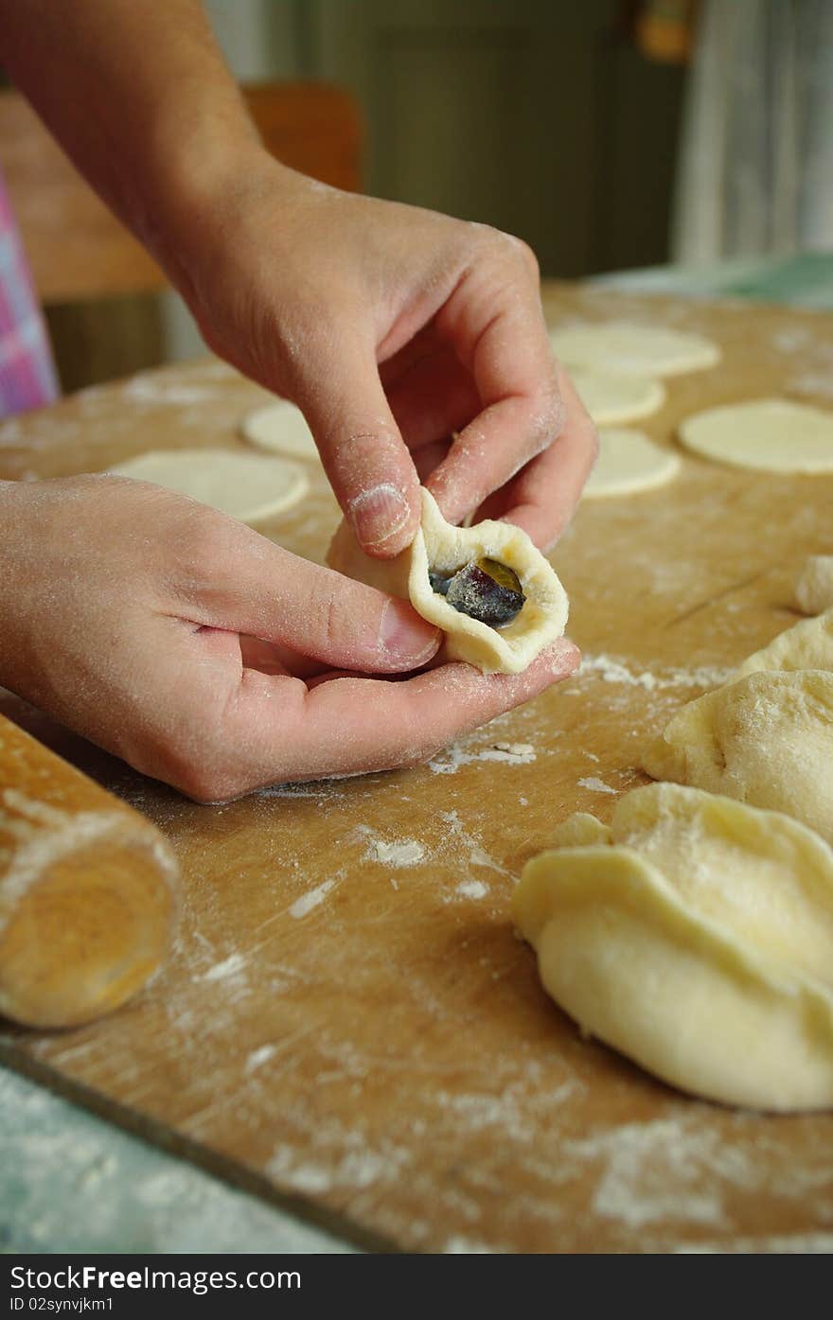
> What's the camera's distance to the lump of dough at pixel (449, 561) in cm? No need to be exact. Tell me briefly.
Looks like 50 cm.
